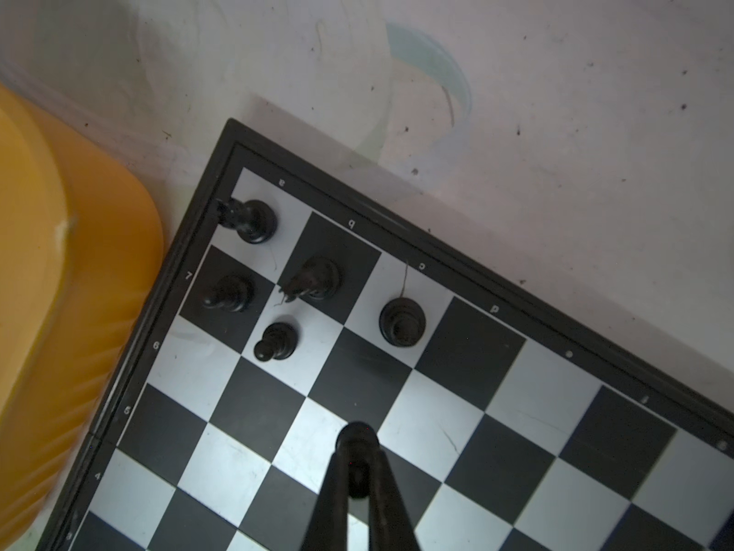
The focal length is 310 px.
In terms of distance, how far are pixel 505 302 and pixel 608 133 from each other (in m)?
0.092

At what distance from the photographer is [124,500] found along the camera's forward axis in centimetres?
14.7

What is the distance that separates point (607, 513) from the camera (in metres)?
0.132

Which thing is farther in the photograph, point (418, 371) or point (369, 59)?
point (369, 59)

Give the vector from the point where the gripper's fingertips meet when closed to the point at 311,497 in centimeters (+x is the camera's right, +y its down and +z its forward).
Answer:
(-2.2, 4.3, 4.8)

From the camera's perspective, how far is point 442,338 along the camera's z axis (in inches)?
5.32

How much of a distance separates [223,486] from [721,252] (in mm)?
256

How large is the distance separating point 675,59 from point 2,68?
33.8 cm

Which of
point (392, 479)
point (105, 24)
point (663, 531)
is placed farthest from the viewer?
point (105, 24)

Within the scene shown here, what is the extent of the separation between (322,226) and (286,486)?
115 millimetres

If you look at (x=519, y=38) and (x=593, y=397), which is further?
(x=519, y=38)

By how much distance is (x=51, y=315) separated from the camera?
0.099m

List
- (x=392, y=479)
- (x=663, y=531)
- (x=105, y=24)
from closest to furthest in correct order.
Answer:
(x=392, y=479), (x=663, y=531), (x=105, y=24)

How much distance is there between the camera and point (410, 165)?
0.156 m

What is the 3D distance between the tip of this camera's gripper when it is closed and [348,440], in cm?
0.8

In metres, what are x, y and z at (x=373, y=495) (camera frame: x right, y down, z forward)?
(0.001, 0.047, 0.069)

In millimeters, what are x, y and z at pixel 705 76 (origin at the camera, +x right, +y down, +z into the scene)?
(151, -83, 148)

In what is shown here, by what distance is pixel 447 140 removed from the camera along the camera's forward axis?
155 mm

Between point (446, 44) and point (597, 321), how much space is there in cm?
14.4

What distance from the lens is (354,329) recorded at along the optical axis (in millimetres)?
137

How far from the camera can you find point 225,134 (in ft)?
0.454

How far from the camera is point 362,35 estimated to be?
0.514 feet

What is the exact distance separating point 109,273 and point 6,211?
4.20 inches

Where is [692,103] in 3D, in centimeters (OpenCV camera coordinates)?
(14.7, -7.3, 14.9)

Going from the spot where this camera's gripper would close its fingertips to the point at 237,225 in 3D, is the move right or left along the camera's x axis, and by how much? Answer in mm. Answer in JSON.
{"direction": "left", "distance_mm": 45}

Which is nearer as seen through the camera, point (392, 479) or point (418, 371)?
point (392, 479)

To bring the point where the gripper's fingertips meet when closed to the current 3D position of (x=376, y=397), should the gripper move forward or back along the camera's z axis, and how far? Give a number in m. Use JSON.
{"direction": "forward", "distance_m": 0.046}
